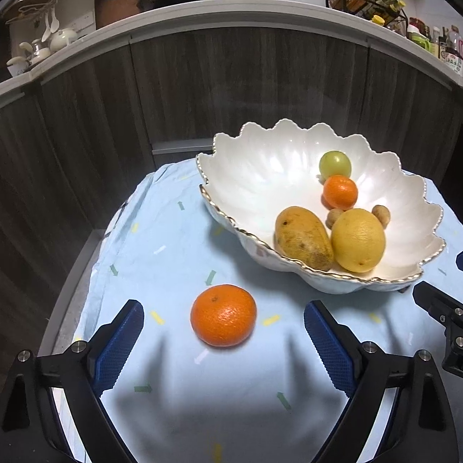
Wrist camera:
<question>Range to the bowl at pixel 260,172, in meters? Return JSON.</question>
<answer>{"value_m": 0.285}</answer>
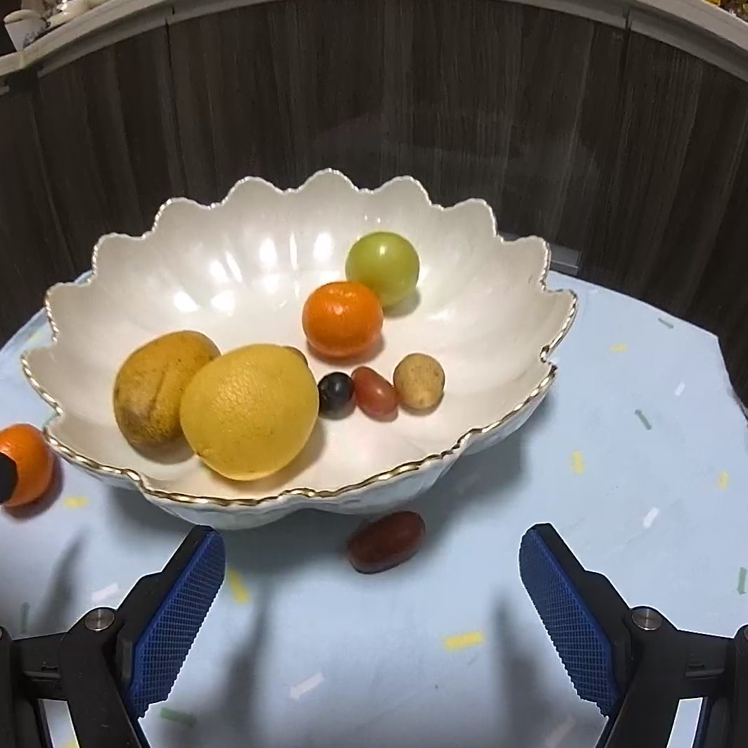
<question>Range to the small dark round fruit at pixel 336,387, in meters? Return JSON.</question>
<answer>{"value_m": 0.209}</answer>
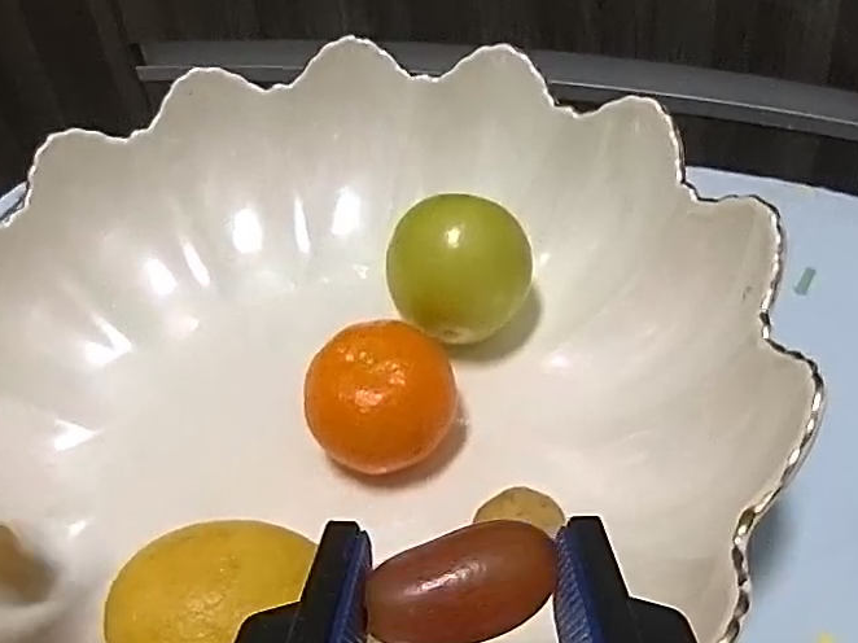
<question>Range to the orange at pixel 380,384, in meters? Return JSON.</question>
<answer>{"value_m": 0.221}</answer>
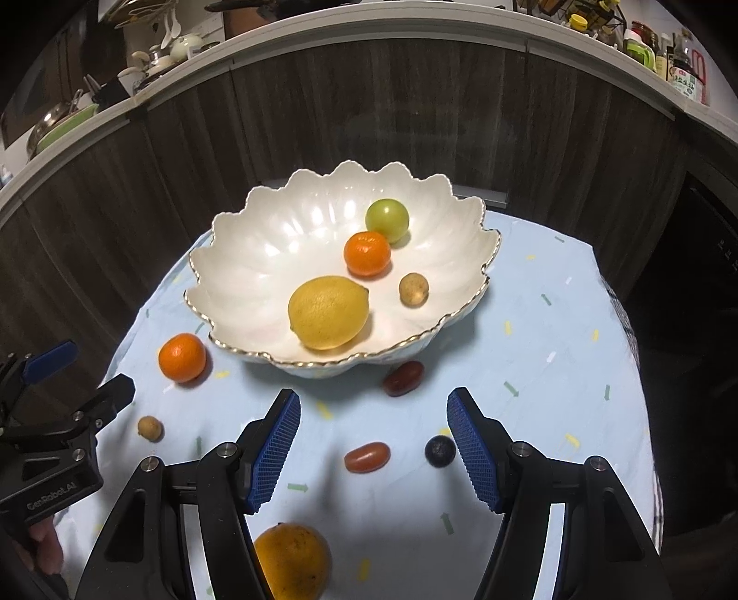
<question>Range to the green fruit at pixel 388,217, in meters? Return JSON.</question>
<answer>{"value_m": 0.278}</answer>
